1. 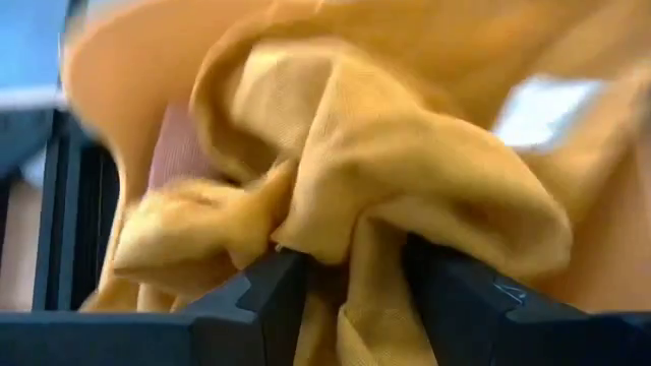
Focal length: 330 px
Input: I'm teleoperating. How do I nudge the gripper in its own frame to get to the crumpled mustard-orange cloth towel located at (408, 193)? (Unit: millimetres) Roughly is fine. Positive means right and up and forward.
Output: [9, 27, -22]
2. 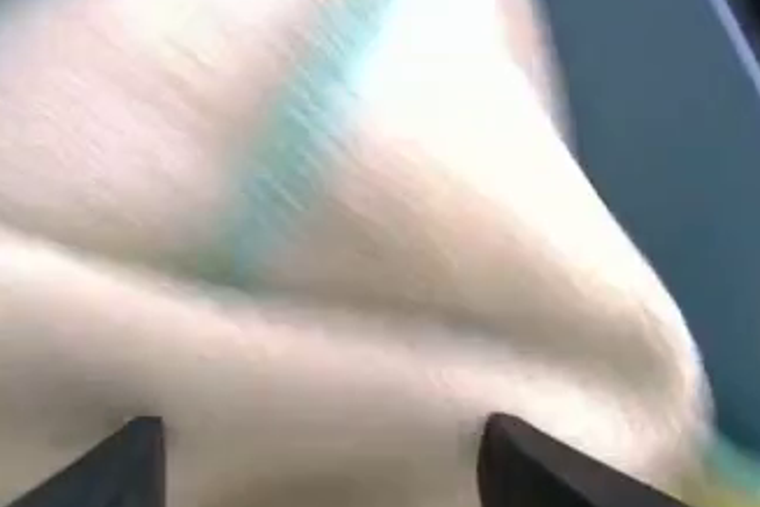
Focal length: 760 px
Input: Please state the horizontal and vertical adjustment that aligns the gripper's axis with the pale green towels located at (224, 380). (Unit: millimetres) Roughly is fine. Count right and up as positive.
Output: [-17, 12]
